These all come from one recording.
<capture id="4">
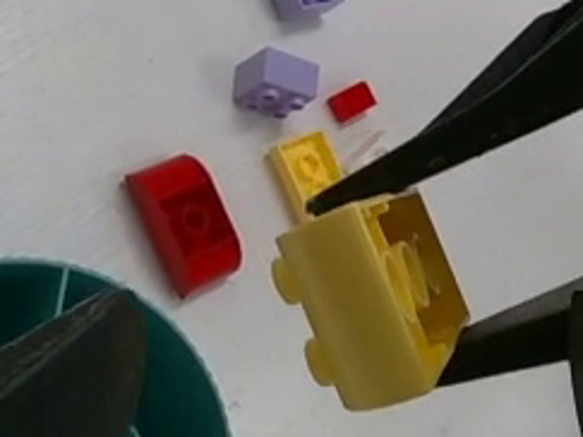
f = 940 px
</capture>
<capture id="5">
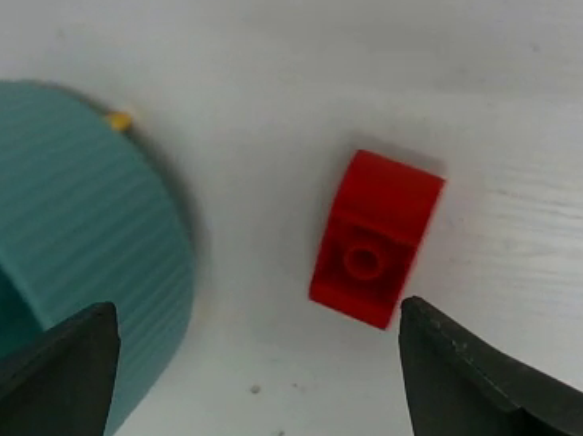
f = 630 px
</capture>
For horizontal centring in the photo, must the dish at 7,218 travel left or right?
right
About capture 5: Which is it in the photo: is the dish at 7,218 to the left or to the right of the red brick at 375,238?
left
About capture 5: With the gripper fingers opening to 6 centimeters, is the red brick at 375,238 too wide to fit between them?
Nope.
